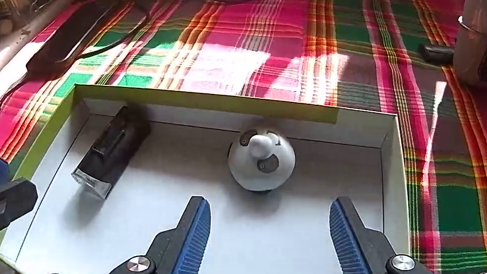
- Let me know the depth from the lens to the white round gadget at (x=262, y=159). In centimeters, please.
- 17.9cm
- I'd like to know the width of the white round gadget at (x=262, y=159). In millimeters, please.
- 39mm
